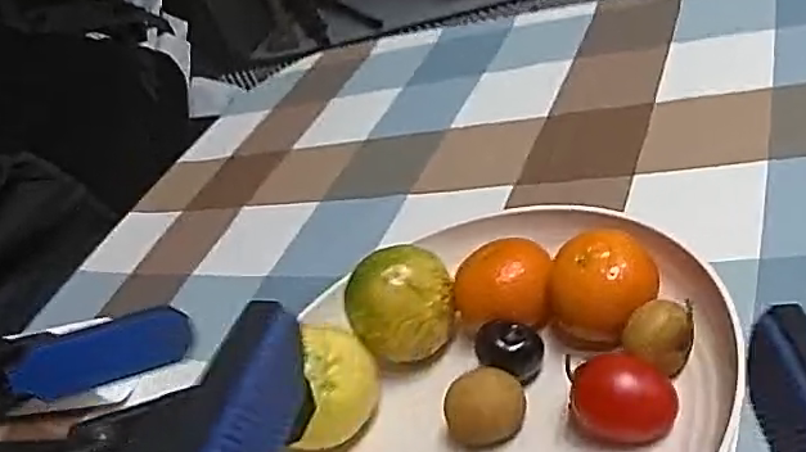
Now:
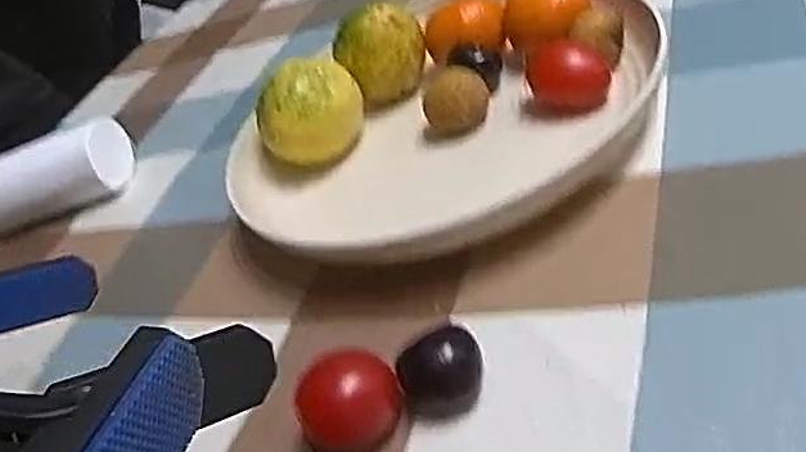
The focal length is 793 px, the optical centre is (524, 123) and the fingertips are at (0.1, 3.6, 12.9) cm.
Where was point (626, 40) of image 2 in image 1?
[697, 336]
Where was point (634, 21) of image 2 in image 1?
[706, 308]
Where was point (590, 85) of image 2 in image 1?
[647, 412]
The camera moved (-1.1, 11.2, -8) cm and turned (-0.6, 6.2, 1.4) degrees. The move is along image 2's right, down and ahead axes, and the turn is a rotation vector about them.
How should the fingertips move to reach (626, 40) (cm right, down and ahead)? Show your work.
In image 1: (697, 336)
Lens distortion: small
With the camera's turn undone = (697, 336) rotated by (0.6, -6.2, -1.4) degrees = (613, 320)
Shift in y = 320 − 40 = 280 px
Pixels from centre = 320 − 123 = 197 px
Depth = (focal length × move down − pixels from centre × move ahead) / shift = (793 × 11.2 − 197 × (-8)) / 280 = (8881.6 − (-1576)) / 280 = 10457.6 / 280 = 37.3 cm
Right of the camera = (x − centre x) × depth / focal length = (626 − 524) × 37.3 / 793 = 4.8 cm
Down from the camera = (y − centre y) × depth / focal length = (40 − 123) × 37.3 / 793 = -3.9 cm
From the fingertips = (right, down, depth) − fingertips = (4.8, -3.9, 37.3) − (0.1, 3.6, 12.9) = (4.7, -7.5, 24.4) cm
Is that point where the fingertips would close? no
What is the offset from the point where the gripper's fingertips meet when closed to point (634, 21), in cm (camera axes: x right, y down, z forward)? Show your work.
In image 1: (706, 308)
Lens distortion: small
With the camera's turn undone = (706, 308) rotated by (0.6, -6.2, -1.4) degrees = (621, 292)
Shift in y = 292 − 21 = 271 px
Pixels from centre = 292 − 123 = 169 px
Depth = (focal length × move down − pixels from centre × move ahead) / shift = (793 × 11.2 − 169 × (-8)) / 271 = (8881.6 − (-1352)) / 271 = 10233.6 / 271 = 37.8 cm
Right of the camera = (x − centre x) × depth / focal length = (634 − 524) × 37.8 / 793 = 5.2 cm
Down from the camera = (y − centre y) × depth / focal length = (21 − 123) × 37.8 / 793 = -4.9 cm
From the fingertips = (right, down, depth) − fingertips = (5.2, -4.9, 37.8) − (0.1, 3.6, 12.9) = (5.1, -8.5, 24.9) cm
Is that point where the fingertips would close? no
